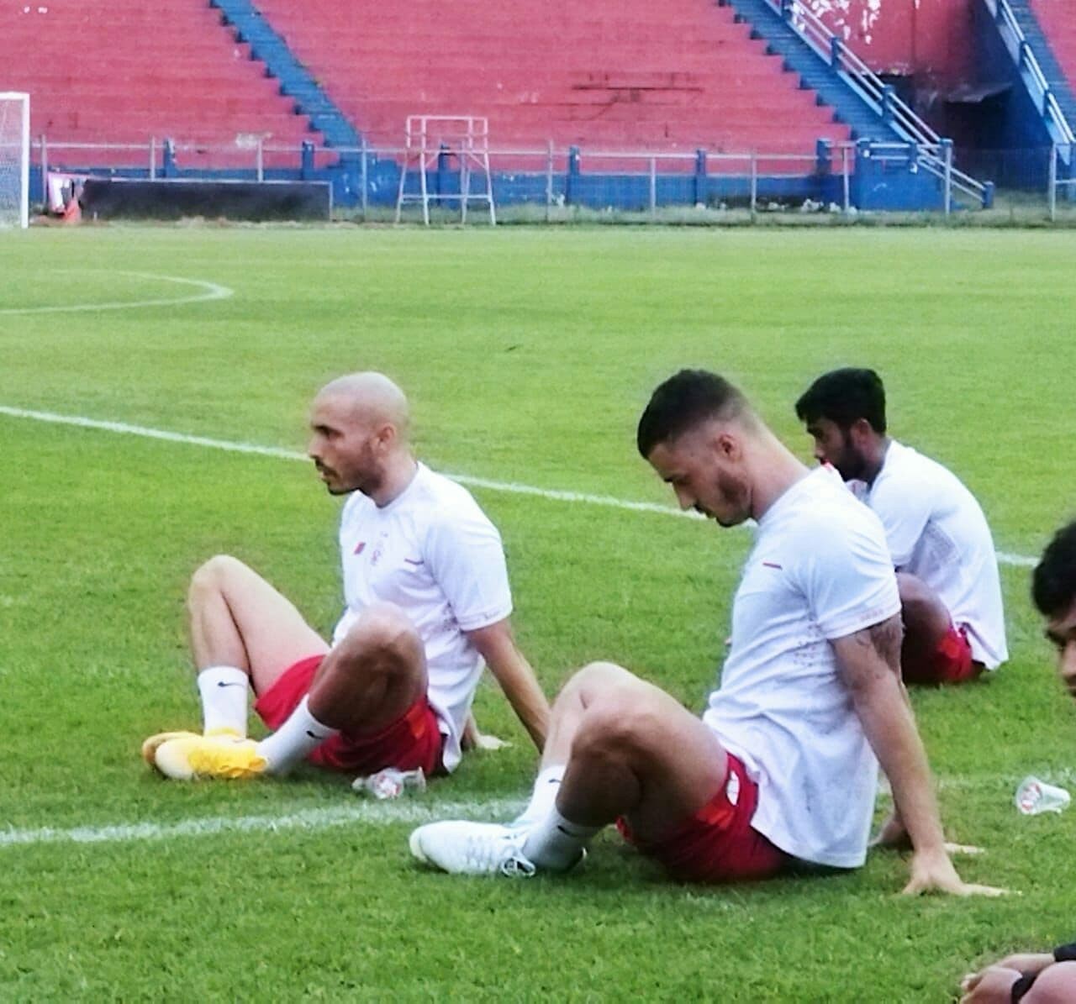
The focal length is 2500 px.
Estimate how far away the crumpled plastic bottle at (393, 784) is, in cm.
599.2
